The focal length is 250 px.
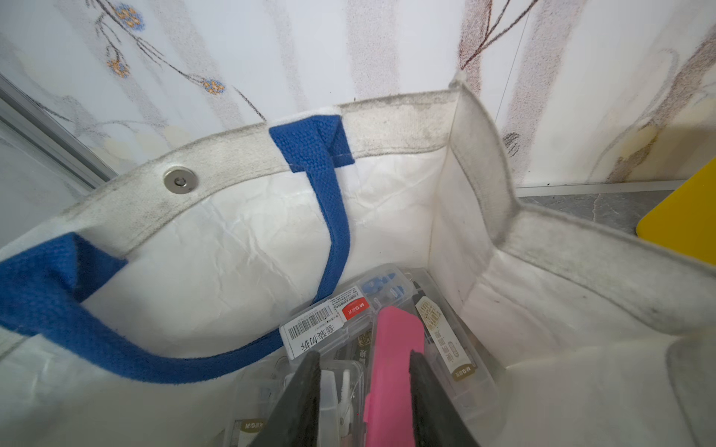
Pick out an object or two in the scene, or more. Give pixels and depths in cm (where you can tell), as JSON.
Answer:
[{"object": "canvas bag", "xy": [387, 201], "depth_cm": 16.9}, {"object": "clear cases", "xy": [322, 329]}]

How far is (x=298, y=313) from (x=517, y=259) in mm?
185

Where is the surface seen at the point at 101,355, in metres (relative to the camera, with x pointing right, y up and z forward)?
(-0.119, -0.057, 0.113)

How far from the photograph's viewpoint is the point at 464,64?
0.896 ft

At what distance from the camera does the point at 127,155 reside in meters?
0.379

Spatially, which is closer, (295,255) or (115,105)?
(295,255)

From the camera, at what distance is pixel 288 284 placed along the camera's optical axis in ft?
0.736

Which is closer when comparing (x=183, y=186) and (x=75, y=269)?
(x=75, y=269)

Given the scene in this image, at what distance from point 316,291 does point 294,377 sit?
0.164 meters

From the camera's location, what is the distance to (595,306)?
94 millimetres

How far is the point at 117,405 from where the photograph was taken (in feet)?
0.439

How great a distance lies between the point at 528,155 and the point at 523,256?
32.5 centimetres

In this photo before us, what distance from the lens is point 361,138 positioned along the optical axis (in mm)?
135

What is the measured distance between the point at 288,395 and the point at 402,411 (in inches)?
5.60

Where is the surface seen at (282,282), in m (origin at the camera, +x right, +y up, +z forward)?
(-0.072, -0.051, 0.219)

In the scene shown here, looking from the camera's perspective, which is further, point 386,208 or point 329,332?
point 329,332

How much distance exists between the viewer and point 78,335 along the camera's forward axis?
10.5 centimetres

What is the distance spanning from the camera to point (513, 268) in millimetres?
110
